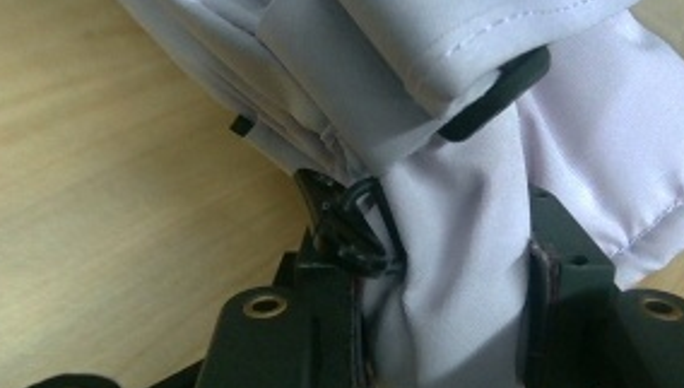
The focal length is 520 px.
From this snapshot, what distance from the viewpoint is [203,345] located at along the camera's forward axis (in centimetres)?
15.1

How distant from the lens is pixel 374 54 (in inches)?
2.96

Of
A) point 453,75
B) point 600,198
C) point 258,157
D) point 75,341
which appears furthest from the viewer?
point 258,157

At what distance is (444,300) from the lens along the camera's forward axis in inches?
3.05

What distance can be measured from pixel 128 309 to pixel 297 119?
8.9 cm

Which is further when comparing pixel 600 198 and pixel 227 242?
pixel 227 242

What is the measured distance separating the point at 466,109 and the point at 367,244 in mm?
25

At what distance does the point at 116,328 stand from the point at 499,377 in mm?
112

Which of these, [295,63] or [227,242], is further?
[227,242]

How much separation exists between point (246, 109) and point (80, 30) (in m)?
0.099

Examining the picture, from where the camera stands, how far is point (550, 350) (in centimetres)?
7.5

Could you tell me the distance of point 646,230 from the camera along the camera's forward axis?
0.115 m

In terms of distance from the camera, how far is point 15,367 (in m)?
0.140

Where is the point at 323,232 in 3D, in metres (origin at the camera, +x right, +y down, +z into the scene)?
(-0.003, 0.006, 0.083)

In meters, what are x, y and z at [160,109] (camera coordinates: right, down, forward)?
(-0.059, -0.028, 0.177)

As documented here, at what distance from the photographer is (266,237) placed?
167 mm

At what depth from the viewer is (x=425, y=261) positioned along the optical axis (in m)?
0.079

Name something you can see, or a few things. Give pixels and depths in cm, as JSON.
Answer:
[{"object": "small black clip", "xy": [350, 222], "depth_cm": 8.2}]
